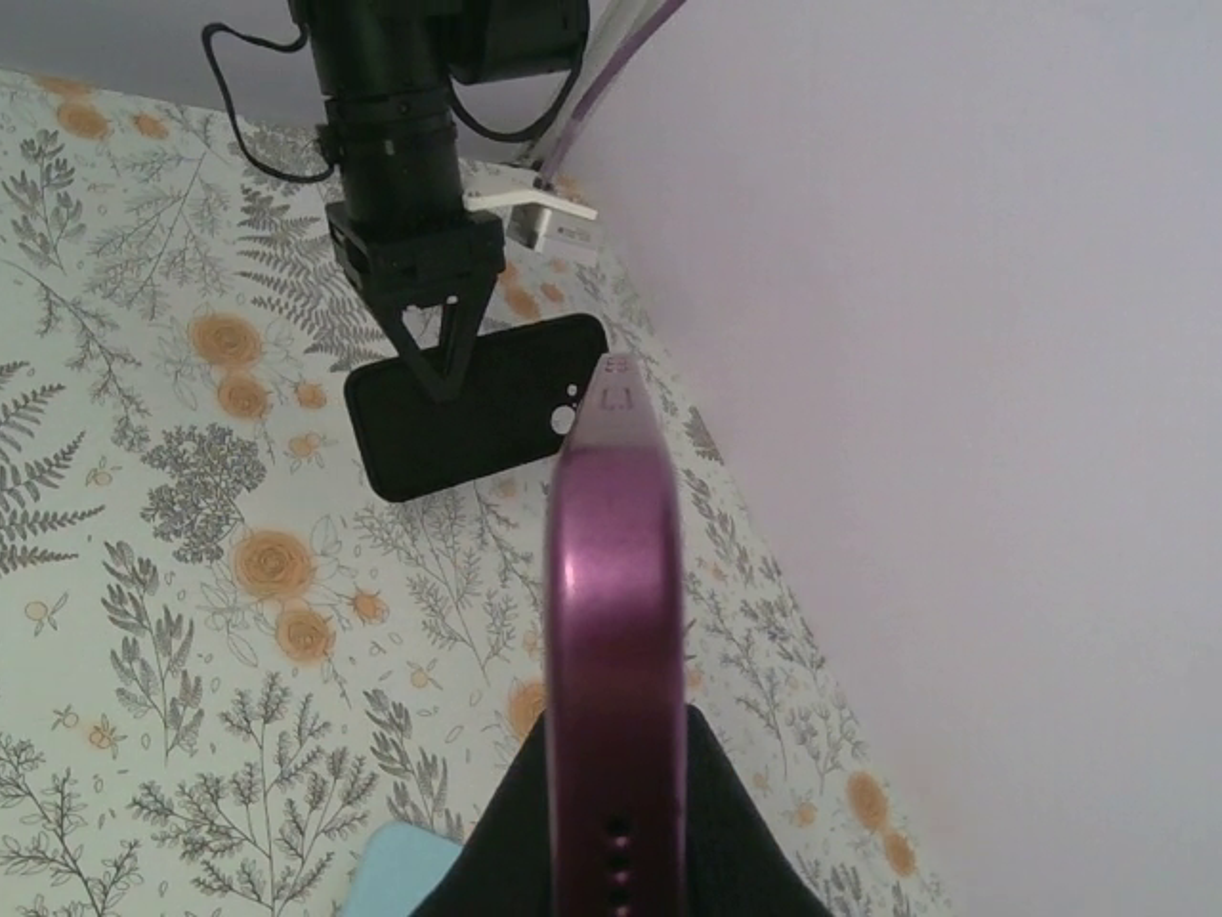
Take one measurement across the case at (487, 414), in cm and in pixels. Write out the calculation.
True size ~ 7.0 cm
Opposite edges: (471, 352), (503, 470)
Size in pixels = sqrt((503 - 471)**2 + (470 - 352)**2) = 122 px
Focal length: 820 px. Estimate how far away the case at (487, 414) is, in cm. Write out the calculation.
Distance from the camera = focal length * true size / size in pixels = 820 * 7.0 / 122 = 47.0 cm
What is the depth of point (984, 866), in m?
0.56
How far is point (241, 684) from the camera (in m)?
0.39
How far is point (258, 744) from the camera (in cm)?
38.1
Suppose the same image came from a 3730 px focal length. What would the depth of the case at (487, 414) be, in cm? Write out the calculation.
Distance from the camera = focal length * true size / size in pixels = 3730 * 7.0 / 122 = 214.0 cm
